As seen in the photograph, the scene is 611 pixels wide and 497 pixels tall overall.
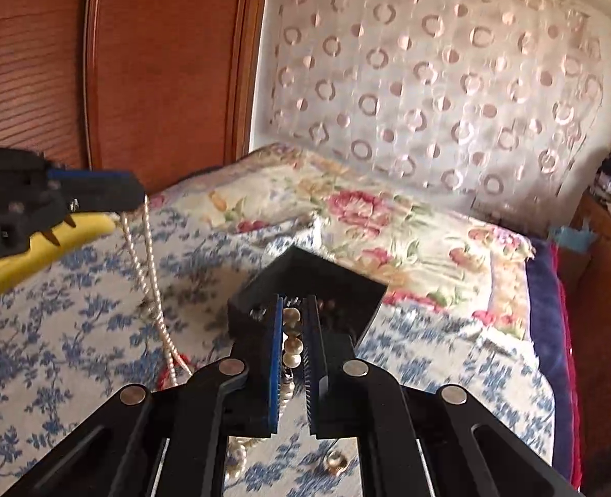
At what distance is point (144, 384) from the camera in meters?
0.262

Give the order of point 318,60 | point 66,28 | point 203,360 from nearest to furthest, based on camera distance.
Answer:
point 203,360, point 66,28, point 318,60

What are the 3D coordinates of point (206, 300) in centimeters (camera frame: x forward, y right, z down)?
(36.9, -11.9, 6.5)

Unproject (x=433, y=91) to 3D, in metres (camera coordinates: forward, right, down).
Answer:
(1.692, 0.808, -0.961)

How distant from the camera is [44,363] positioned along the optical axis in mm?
239

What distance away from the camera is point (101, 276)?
14.28 inches

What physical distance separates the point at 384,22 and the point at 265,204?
4.898 ft

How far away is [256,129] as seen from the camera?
7.762 feet

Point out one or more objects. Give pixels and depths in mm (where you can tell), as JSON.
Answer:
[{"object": "black jewelry box", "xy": [336, 287], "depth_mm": 376}, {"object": "blue-flowered bedspread", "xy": [63, 318], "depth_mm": 293}, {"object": "large-pearl necklace", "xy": [293, 346]}, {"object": "strand", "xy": [150, 271]}, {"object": "gold ring", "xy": [336, 462]}, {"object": "wooden wardrobe", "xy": [140, 34], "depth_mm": 725}]

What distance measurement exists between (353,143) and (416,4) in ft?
3.520

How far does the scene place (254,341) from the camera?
9.3cm

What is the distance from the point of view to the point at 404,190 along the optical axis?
2.102 meters

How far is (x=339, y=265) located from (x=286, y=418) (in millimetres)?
181

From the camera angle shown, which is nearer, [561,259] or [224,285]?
[224,285]

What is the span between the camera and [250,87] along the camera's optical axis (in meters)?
2.139

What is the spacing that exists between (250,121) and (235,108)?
3.483 feet

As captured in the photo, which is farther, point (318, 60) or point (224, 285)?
point (318, 60)

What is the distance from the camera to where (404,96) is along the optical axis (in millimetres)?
1789
